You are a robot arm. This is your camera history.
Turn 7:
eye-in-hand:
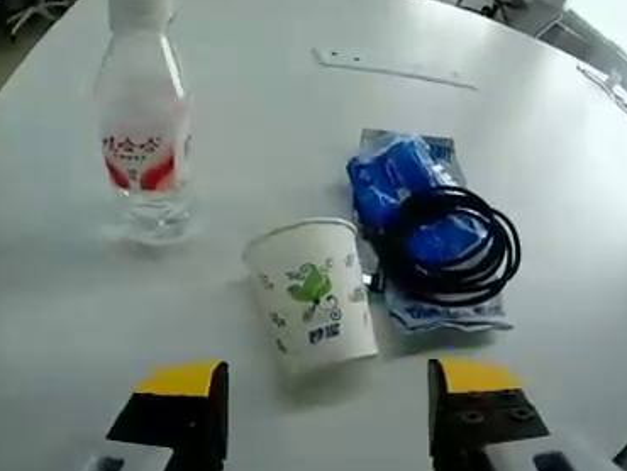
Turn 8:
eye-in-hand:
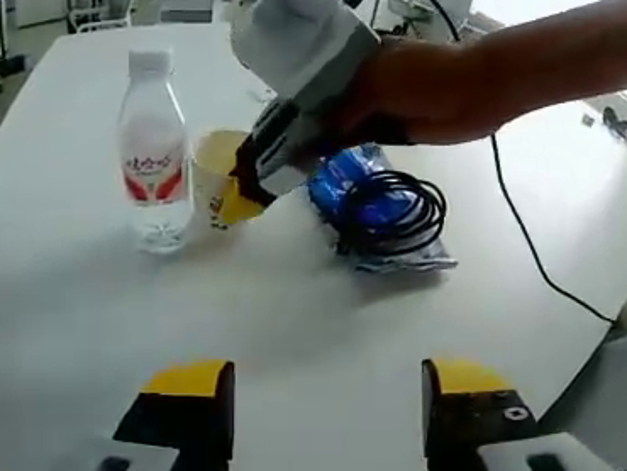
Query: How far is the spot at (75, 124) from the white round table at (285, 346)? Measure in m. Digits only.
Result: 0.437
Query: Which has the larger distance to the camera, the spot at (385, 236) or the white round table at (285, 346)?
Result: spot at (385, 236)
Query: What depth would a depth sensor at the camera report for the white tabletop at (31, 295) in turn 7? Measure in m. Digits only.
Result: 0.193
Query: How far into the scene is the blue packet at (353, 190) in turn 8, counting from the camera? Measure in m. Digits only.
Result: 0.373
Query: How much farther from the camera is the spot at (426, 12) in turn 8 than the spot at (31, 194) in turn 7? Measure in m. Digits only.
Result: 2.314
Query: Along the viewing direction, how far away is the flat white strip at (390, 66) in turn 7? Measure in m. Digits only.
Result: 0.499
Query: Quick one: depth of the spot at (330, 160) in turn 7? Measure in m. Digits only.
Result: 0.337
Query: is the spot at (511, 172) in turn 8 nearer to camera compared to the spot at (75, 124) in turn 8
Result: no
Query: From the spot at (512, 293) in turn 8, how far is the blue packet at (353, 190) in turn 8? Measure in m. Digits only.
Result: 0.209
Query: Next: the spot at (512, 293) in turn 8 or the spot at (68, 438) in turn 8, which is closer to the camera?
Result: spot at (68, 438) in turn 8
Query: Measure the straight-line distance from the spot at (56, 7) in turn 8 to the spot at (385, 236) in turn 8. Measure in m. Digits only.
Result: 5.653
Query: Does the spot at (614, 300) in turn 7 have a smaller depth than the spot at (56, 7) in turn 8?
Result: yes
